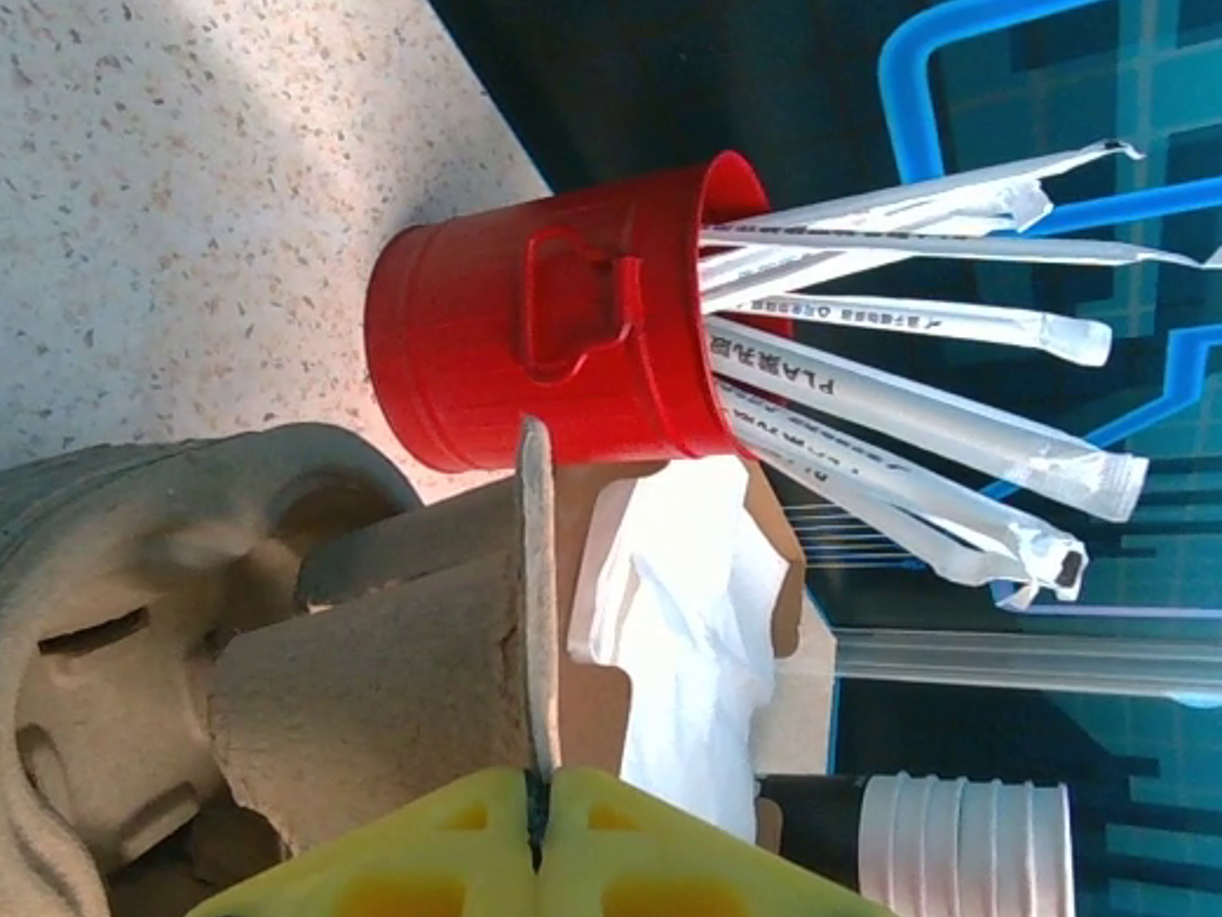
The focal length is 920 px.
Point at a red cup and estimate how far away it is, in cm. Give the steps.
Pixel: (554, 310)
Opposite edges: (561, 194), (579, 461)
Size in the image = √((579 - 561)² + (461 - 194)²) = 268 px
Real size ≈ 8.3 cm
Distance from the camera = focal length × real size / size in the image = 920 × 8.3 / 268 = 28.5 cm
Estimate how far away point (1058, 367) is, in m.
0.492
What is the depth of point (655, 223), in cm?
25.3
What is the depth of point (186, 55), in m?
0.244
